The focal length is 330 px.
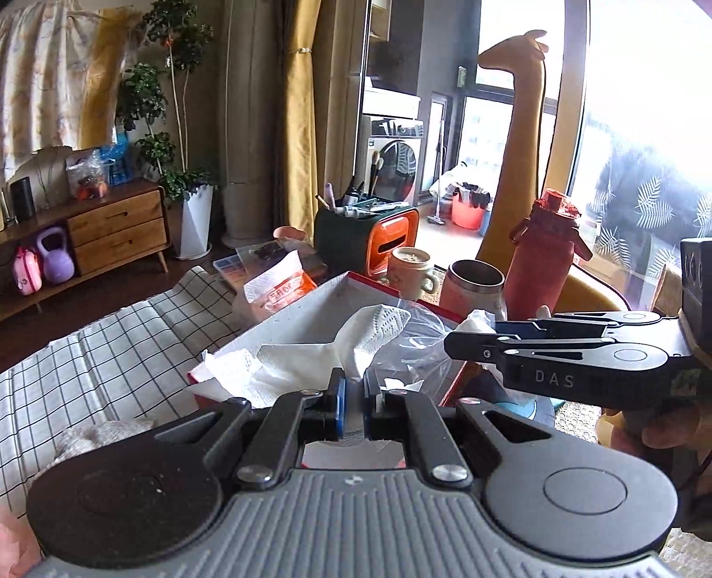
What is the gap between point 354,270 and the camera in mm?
602

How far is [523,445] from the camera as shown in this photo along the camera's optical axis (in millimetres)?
60

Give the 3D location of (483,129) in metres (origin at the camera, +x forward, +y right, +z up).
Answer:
(2.438, 1.120, 1.417)

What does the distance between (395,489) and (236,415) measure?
48 millimetres

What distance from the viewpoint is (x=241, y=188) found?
5.339ft

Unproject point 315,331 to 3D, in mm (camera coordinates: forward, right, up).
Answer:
(444, -50, -48)

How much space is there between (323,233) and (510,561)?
610 millimetres

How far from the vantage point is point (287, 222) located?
166.6 centimetres

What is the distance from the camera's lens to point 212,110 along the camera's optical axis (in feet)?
4.793

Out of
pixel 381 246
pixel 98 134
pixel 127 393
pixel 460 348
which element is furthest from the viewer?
pixel 98 134

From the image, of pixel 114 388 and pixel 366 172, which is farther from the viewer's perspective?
pixel 366 172

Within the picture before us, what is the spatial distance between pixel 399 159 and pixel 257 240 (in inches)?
40.05

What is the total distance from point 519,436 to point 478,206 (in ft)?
8.571

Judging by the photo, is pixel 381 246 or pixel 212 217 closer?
pixel 381 246

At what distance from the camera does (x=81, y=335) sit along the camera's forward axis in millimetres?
436

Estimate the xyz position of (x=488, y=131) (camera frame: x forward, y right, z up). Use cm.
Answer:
(242.2, 115.2, 139.1)

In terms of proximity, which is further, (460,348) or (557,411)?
(557,411)

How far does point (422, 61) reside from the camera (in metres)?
1.863

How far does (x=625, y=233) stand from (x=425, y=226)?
1.563 m

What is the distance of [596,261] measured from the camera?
1.956 m

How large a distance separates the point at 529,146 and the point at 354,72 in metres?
0.983

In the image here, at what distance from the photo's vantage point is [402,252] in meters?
0.608

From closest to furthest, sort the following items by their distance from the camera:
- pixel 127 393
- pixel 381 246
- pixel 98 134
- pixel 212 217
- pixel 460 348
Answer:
pixel 460 348 → pixel 127 393 → pixel 381 246 → pixel 98 134 → pixel 212 217
